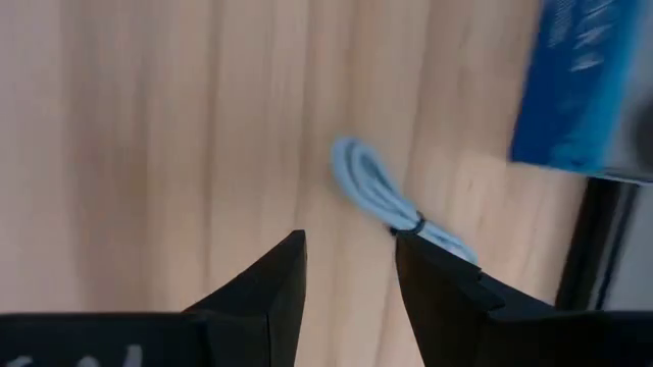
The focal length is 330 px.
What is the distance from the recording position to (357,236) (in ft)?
0.573

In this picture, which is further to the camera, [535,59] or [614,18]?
[535,59]

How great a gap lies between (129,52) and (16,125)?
0.048 m

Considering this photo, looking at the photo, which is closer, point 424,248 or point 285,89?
point 424,248

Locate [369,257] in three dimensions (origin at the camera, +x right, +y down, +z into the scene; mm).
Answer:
(24, 39, 180)

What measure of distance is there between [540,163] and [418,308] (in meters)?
0.124

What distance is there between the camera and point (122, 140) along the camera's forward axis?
0.131m

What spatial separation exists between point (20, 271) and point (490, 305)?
0.547 feet

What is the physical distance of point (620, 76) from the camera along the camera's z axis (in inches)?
5.44

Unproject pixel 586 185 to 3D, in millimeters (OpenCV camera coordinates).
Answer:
(173, -1, 217)

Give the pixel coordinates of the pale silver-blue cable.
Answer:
(393,204)

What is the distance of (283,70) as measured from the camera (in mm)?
145

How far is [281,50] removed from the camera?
0.143 metres

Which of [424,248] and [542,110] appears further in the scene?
[542,110]

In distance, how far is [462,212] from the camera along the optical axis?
19.4cm

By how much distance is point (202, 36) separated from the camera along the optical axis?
5.20 inches

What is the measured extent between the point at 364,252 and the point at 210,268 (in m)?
0.079

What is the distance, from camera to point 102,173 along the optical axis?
0.431 ft
